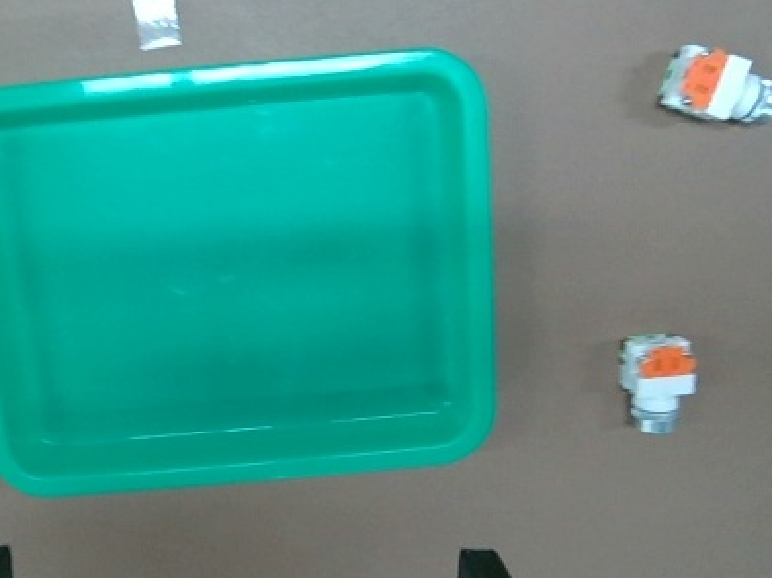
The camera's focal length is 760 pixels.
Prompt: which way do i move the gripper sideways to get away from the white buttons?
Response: left

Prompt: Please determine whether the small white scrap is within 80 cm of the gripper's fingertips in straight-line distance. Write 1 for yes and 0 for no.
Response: 1

